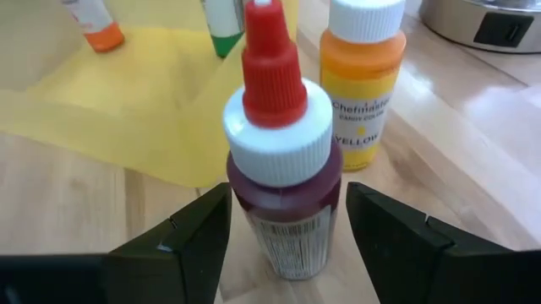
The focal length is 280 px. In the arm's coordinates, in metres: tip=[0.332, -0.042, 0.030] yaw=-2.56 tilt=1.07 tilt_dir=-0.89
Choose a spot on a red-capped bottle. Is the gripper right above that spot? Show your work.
Red-capped bottle: pixel (284, 160)
Spot straight below the gripper: (303, 240)
Offset right in the image ≈ 0.002 m
Offset up in the image ≈ -0.018 m, after correcting for the viewing angle (in raw pixels, the point is above the landing spot)
Image right, in the arm's axes = (cos(yaw), sin(yaw)) = (cos(-2.56), sin(-2.56)) = (-0.836, -0.549)
Image up, in the arm's axes = (-sin(yaw), cos(yaw)) = (0.549, -0.836)
Move = offset right × image right + offset up × image up = 0.002 × (-0.836, -0.549) + (-0.018) × (0.549, -0.836) = (-0.012, 0.014) m
Target = tip + move = (0.332, -0.042) + (-0.012, 0.014) = (0.320, -0.028) m
Length of the move = √((-0.012)² + 0.014²) = 0.018 m
Lined up (within 0.02 m)? 0.018 < 0.02, so yes
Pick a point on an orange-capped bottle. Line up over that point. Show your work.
Orange-capped bottle: pixel (104, 36)
Spot straight below the gripper: (303, 240)
Offset right in the image ≈ -0.182 m
Offset up in the image ≈ 0.211 m
Image right, in the arm's axes = (cos(yaw), sin(yaw)) = (cos(-2.56), sin(-2.56)) = (-0.836, -0.549)
Image up, in the arm's axes = (-sin(yaw), cos(yaw)) = (0.549, -0.836)
Move = offset right × image right + offset up × image up = -0.182 × (-0.836, -0.549) + 0.211 × (0.549, -0.836) = (0.268, -0.076) m
Target = tip + move = (0.332, -0.042) + (0.268, -0.076) = (0.600, -0.118) m
Length of the move = √(0.268² + (-0.076)²) = 0.279 m
Lined up before the move (within 0.02 m)? 0.279 ≥ 0.02, so no
